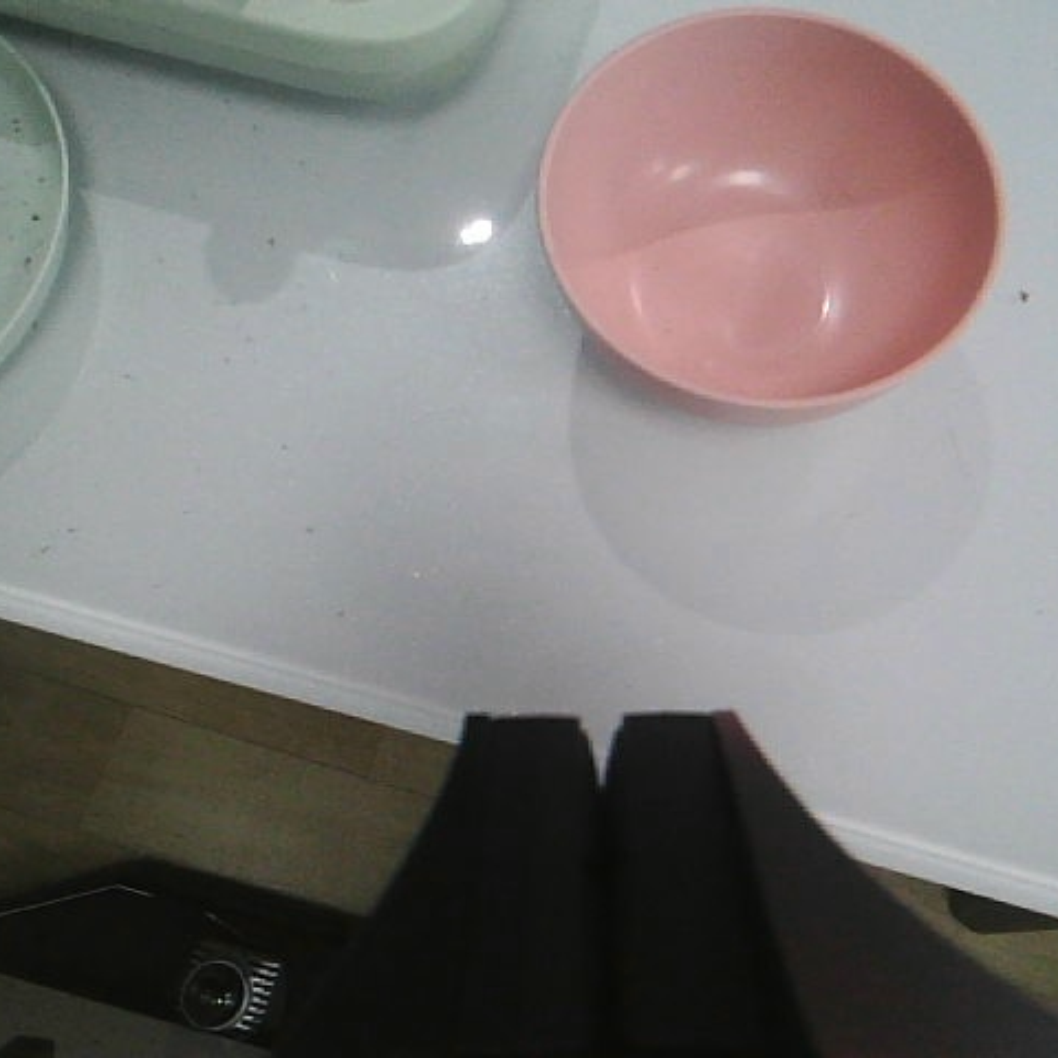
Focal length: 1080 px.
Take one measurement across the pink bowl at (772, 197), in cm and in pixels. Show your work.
Actual size ≈ 13.1 cm
Edges: (567, 108), (971, 310)
Size in pixels = √((971 - 567)² + (310 - 108)²) = 452 px
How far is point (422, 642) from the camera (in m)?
0.330
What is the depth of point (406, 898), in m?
0.080
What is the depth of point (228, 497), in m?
0.345
